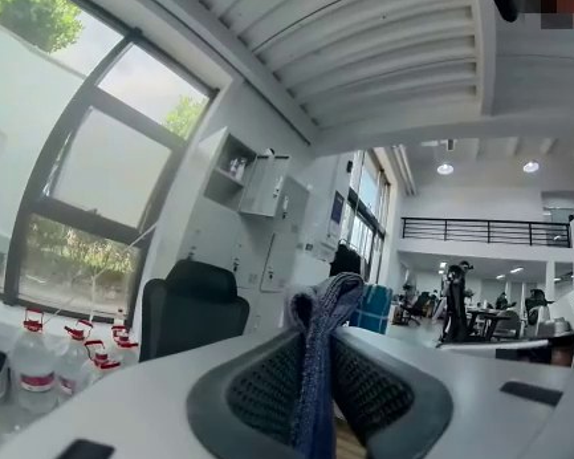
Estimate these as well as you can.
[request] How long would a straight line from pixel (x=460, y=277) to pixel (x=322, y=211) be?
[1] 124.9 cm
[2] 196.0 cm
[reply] [2] 196.0 cm
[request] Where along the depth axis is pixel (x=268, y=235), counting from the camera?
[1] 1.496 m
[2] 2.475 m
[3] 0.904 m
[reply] [1] 1.496 m
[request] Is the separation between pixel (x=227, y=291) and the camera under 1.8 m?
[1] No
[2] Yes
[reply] [2] Yes
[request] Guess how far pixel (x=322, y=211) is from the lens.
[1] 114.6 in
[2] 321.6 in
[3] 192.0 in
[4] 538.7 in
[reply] [1] 114.6 in
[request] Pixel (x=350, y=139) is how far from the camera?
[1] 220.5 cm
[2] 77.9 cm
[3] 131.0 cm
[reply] [1] 220.5 cm
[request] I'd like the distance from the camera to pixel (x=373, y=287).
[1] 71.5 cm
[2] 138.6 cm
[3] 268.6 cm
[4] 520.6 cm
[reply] [3] 268.6 cm
